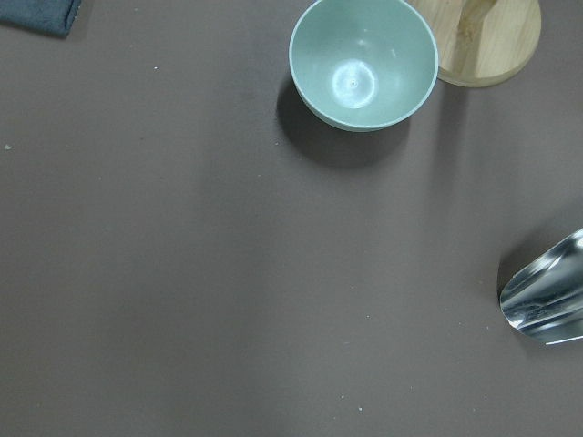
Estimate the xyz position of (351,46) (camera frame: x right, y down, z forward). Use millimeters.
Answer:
(58, -169, 418)

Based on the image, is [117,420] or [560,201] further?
[560,201]

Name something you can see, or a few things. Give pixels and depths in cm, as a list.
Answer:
- metal scoop (547, 306): 38.2 cm

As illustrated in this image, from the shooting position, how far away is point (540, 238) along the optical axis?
0.408m

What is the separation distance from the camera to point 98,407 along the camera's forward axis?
1.224ft

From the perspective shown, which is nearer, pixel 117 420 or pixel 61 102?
pixel 117 420

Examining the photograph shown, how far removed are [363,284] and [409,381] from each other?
9.6 centimetres

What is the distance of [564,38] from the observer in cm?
44.0

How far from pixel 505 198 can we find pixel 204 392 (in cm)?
33.9

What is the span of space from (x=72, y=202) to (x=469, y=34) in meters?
0.423

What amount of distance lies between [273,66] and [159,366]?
1.011ft

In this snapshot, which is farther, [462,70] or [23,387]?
[462,70]

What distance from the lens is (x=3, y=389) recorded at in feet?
1.223

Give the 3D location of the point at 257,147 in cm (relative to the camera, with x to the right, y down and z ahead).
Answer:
(-3.5, -6.8, 41.3)

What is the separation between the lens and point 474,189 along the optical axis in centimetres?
41.4

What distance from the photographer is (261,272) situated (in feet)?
1.298

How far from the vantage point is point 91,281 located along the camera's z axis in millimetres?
389

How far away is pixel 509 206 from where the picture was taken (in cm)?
41.2
